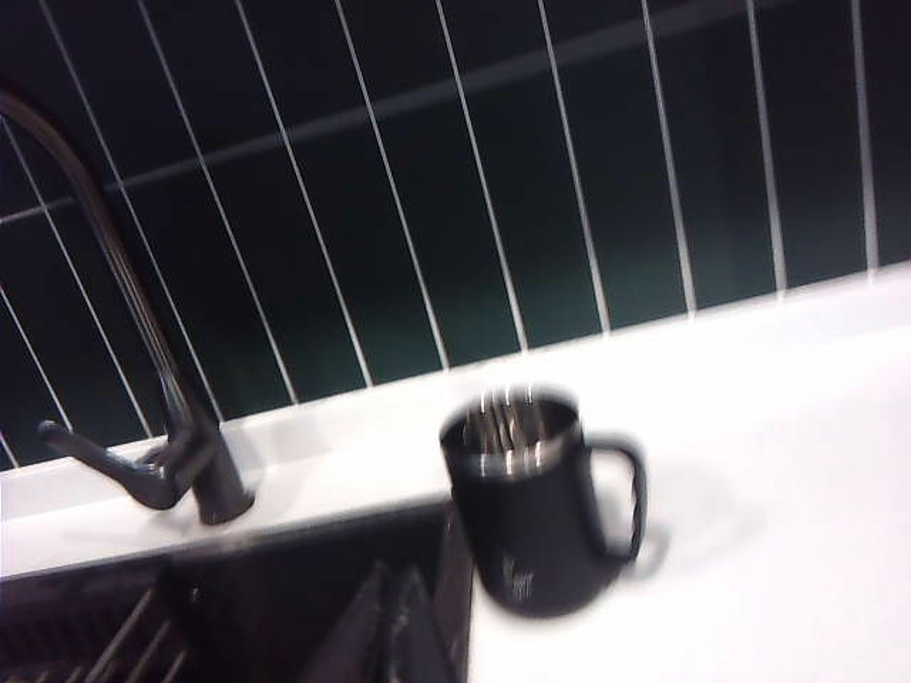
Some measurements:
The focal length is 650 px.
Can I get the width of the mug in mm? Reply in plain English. It's about 110 mm across.
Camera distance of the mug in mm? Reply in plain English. It's 346 mm away.
